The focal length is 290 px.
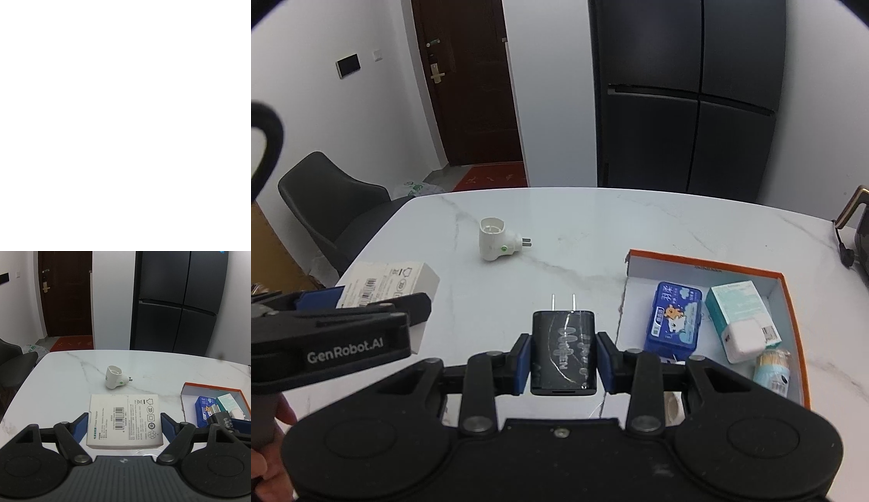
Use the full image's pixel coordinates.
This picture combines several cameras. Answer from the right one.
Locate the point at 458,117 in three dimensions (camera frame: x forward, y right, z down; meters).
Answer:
(1.985, -0.833, -1.262)

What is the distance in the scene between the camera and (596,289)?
1.283 ft

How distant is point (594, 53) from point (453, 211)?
90.2 centimetres

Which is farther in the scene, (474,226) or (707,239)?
(474,226)

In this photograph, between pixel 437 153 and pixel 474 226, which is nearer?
pixel 474 226

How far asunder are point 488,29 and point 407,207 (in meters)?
1.75

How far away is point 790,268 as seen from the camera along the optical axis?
38.3cm

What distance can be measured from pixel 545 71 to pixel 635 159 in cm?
57.2

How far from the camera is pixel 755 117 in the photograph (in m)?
0.93

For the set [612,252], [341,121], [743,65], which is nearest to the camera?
[612,252]

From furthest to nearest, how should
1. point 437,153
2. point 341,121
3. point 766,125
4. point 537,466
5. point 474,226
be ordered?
point 437,153
point 341,121
point 766,125
point 474,226
point 537,466

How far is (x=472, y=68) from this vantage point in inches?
65.72

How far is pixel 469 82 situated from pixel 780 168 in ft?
6.91

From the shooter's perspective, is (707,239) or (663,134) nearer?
(707,239)

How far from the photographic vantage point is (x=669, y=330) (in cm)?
29.6

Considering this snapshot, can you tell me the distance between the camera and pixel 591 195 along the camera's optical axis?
55.7 centimetres

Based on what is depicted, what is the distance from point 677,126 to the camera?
107.0 cm

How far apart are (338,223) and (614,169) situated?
53.19 inches

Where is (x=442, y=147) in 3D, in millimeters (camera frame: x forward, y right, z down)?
(2185, -1042, -1090)

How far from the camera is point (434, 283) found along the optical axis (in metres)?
0.18

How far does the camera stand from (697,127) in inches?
41.39

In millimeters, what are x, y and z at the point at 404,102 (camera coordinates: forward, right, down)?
(1685, -1209, -1302)

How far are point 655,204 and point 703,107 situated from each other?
848 mm
